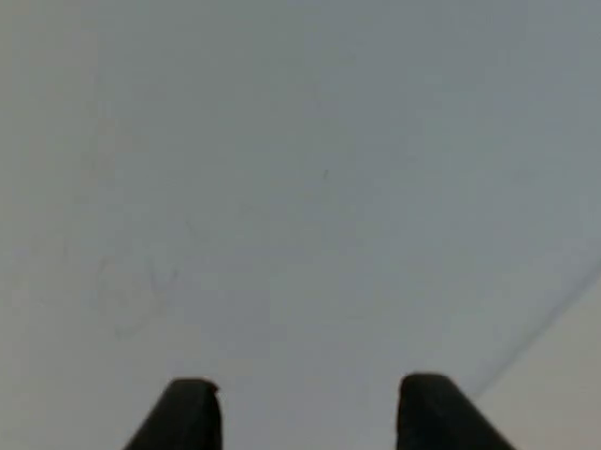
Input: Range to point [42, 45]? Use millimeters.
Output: It's about 540 millimeters away.
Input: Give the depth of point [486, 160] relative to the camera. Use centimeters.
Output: Looks like 57.3 centimeters.
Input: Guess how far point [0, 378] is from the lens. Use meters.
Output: Approximately 0.607 meters.
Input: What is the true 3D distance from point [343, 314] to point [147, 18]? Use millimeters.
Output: ~213 millimeters
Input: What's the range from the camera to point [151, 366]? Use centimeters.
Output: Somewhere near 60.9 centimeters.
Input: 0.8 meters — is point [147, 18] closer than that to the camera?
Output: yes
